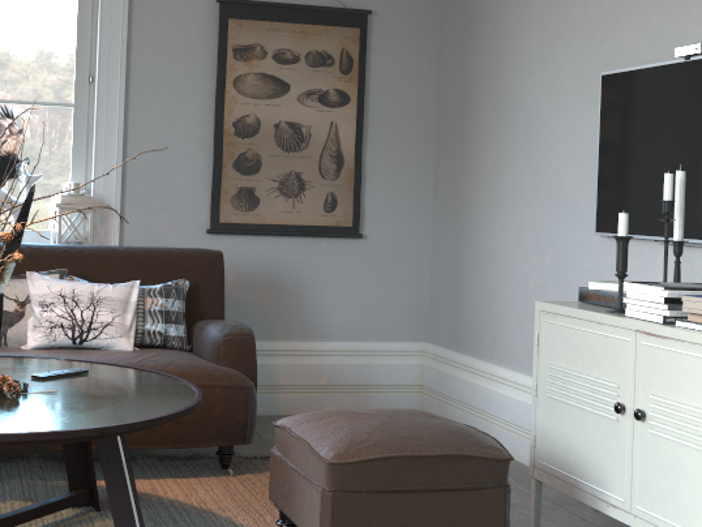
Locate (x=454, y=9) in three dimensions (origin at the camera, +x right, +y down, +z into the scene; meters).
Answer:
(0.51, -1.25, 5.72)

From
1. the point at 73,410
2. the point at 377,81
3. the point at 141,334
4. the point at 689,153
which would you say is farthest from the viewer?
the point at 377,81

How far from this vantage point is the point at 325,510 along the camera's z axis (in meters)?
3.06

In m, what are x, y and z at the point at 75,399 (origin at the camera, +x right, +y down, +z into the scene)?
(-0.75, 0.37, 3.13)

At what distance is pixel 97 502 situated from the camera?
12.3 feet

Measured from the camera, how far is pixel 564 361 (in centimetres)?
369

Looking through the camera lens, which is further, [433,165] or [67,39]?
[433,165]

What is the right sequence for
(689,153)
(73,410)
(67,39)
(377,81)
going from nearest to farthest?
(73,410), (689,153), (67,39), (377,81)

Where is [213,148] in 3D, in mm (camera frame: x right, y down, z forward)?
(-663, -557, 5535)

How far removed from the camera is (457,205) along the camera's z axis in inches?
223

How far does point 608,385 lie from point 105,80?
2.92 m

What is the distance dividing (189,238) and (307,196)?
61cm

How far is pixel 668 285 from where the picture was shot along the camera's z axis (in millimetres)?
3376

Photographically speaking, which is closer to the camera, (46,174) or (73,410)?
(73,410)

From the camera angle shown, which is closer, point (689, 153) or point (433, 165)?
point (689, 153)

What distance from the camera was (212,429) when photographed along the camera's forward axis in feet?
13.9

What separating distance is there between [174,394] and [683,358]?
138 centimetres

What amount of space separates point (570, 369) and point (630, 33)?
137 cm

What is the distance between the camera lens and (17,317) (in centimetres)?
443

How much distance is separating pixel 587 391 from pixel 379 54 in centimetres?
271

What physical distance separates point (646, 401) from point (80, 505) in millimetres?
1826

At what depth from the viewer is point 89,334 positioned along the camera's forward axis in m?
4.44

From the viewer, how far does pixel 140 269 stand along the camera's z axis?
4.84m
